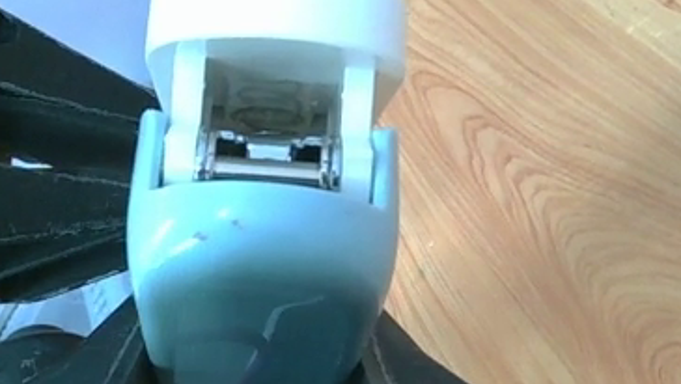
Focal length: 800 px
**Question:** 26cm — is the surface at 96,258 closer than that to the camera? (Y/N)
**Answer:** Y.

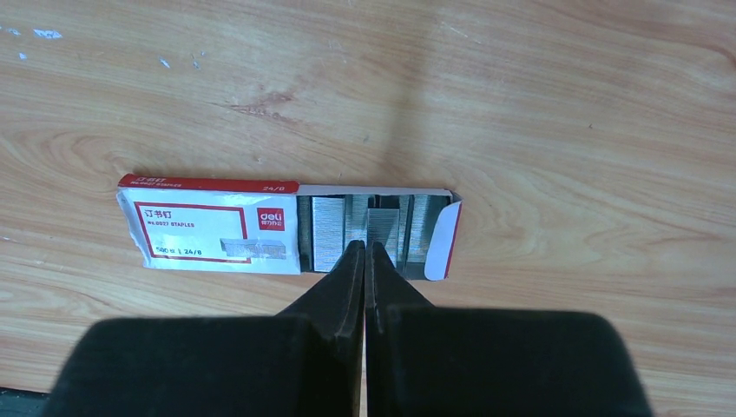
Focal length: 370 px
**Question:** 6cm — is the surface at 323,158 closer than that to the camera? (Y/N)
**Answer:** N.

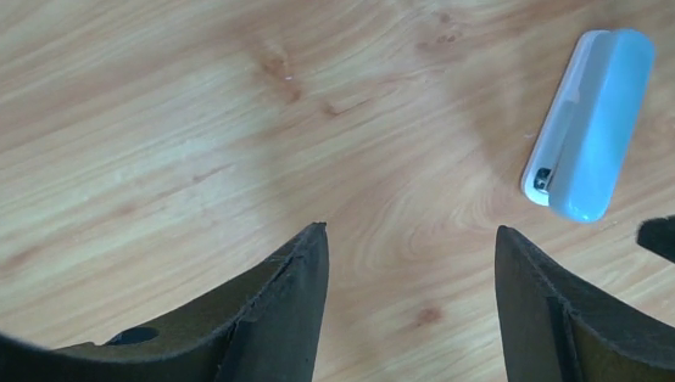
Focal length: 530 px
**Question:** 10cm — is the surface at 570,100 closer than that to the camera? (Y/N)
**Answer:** N.

